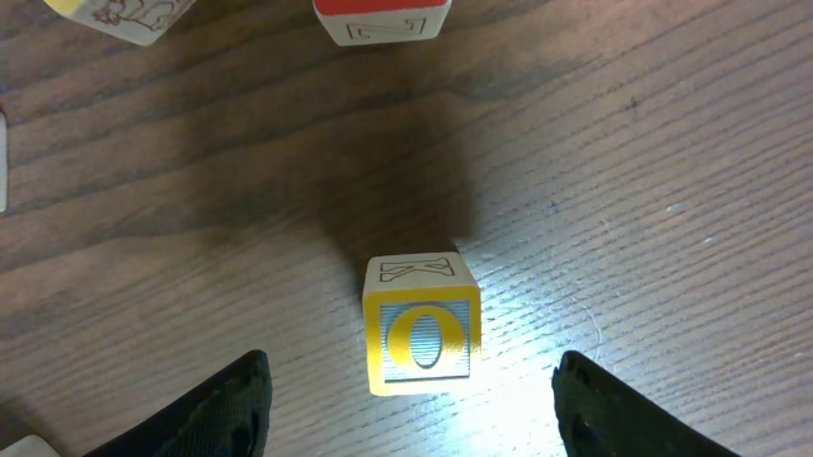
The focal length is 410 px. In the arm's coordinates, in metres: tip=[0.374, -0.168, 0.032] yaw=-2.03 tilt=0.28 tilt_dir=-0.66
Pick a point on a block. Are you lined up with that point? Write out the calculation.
Block: at (422, 291)
Spot straight below the gripper: (403, 354)
Offset right in the picture: about 0.004 m
Offset up in the picture: about 0.017 m
Picture right, in the arm's axes = (cos(yaw), sin(yaw)) = (cos(-2.03), sin(-2.03)) = (-0.443, -0.896)
Picture up, in the arm's axes = (-sin(yaw), cos(yaw)) = (0.896, -0.443)
Move = offset right * picture right + offset up * picture up = 0.004 * (-0.443, -0.896) + 0.017 * (0.896, -0.443) = (0.013, -0.011) m
New position = tip + move = (0.374, -0.168) + (0.013, -0.011) = (0.387, -0.179) m
Distance to move = sqrt(0.013^2 + (-0.011)^2) = 0.017 m
Lined up (within 0.02 m)? 0.017 < 0.02, so yes
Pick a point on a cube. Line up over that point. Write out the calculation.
Cube: at (136, 19)
Spot straight below the gripper: (403, 354)
Offset right in the picture: about -0.066 m
Offset up in the picture: about 0.082 m
Picture right, in the arm's axes = (cos(yaw), sin(yaw)) = (cos(-2.03), sin(-2.03)) = (-0.443, -0.896)
Picture up, in the arm's axes = (-sin(yaw), cos(yaw)) = (0.896, -0.443)
Move = offset right * picture right + offset up * picture up = -0.066 * (-0.443, -0.896) + 0.082 * (0.896, -0.443) = (0.103, 0.023) m
New position = tip + move = (0.374, -0.168) + (0.103, 0.023) = (0.477, -0.145) m
Distance to move = sqrt(0.103^2 + 0.023^2) = 0.106 m
Lined up already (within 0.02 m)? 0.106 >= 0.02, so no
